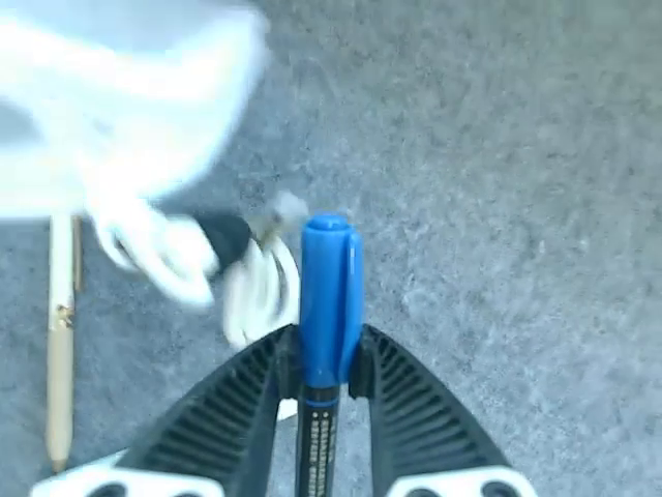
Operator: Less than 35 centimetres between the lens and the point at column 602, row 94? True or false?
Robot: True.
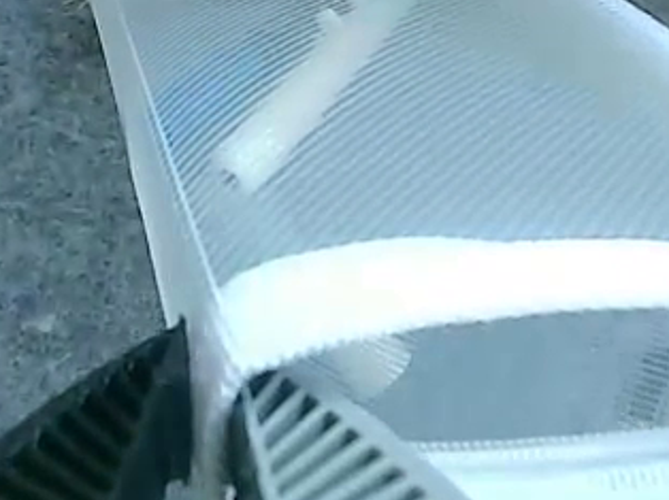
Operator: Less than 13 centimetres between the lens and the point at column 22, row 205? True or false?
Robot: False.
